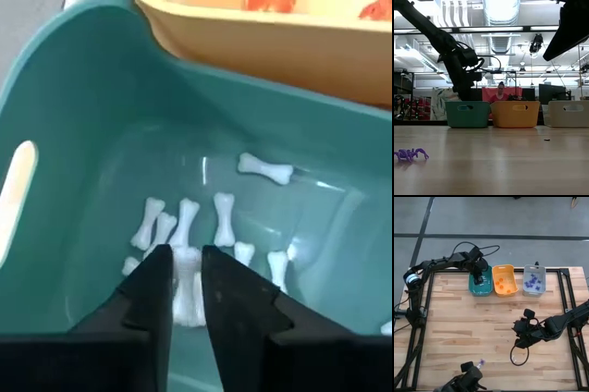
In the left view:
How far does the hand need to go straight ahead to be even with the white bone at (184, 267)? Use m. 0.047 m
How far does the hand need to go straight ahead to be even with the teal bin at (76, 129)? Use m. 0.043 m
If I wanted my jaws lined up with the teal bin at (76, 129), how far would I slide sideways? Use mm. left 41 mm
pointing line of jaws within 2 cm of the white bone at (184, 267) no
